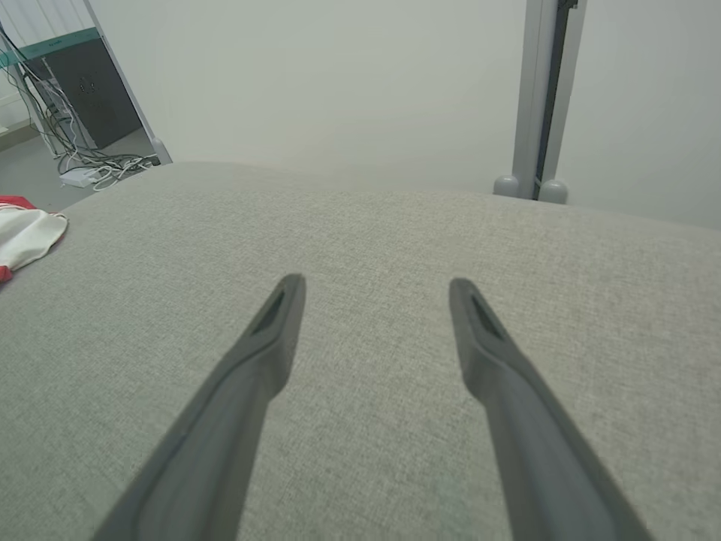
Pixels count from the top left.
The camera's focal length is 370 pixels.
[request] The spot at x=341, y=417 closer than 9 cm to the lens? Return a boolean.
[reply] False
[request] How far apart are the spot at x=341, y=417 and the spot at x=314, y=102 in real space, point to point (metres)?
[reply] About 0.64 m.
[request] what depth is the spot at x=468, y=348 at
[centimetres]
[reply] About 8 cm.
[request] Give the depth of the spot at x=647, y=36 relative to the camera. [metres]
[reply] About 0.38 m.
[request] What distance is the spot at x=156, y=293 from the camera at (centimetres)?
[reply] About 27 cm.
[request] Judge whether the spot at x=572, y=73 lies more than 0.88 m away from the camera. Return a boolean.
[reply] False
